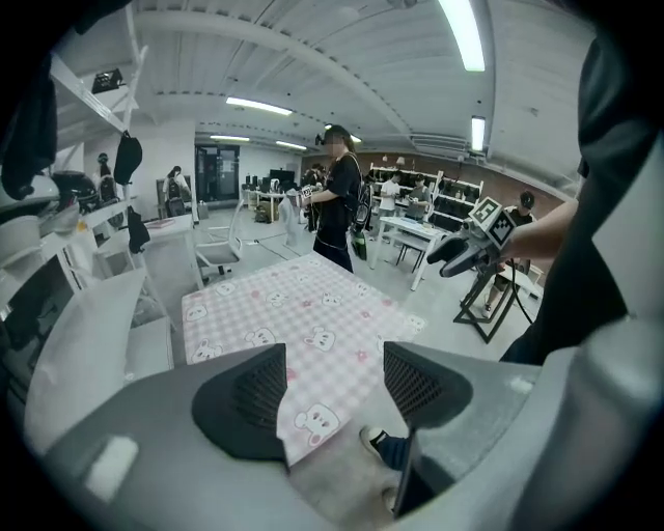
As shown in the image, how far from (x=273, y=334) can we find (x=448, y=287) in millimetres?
2548

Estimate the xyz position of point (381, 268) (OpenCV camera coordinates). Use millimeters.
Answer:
(722, 16, 2376)

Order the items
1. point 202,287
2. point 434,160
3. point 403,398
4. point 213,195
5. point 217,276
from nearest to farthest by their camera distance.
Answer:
1. point 403,398
2. point 202,287
3. point 217,276
4. point 434,160
5. point 213,195

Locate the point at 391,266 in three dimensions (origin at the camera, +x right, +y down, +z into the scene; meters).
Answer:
(0.933, -0.017, 2.486)

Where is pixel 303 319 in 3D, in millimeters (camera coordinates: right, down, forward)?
(-101, 172, 491)

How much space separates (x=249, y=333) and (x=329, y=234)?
965mm

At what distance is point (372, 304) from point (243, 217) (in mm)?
4770

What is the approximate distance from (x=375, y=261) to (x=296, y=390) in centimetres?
215.1

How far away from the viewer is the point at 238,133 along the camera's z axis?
11.881ft

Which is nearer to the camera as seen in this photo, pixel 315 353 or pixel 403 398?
pixel 403 398

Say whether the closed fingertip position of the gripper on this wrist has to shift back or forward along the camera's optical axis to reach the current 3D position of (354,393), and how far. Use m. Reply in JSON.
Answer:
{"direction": "forward", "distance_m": 0.195}

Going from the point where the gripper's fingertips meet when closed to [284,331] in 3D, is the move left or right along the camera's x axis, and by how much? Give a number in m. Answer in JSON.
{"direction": "left", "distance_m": 0.157}

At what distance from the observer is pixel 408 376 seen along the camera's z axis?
0.066 meters

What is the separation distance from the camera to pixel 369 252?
2923 millimetres

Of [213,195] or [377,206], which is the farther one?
[213,195]

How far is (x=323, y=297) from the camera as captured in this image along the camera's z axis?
23.94 inches

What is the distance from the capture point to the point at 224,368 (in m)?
0.050

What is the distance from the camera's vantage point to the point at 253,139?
13.089ft

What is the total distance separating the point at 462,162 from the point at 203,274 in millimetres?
5171

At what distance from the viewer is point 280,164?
17.076 feet

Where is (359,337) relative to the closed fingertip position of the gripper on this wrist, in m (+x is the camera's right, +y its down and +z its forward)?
(0.069, 0.165, 0.348)

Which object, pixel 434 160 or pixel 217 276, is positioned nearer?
pixel 217 276

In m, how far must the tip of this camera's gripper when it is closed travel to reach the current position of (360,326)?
0.422

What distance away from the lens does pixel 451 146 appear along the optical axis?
97.16 inches

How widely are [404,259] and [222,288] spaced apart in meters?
2.858

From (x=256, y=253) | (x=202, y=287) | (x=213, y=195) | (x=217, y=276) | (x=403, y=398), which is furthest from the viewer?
(x=213, y=195)

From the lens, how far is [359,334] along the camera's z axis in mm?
468
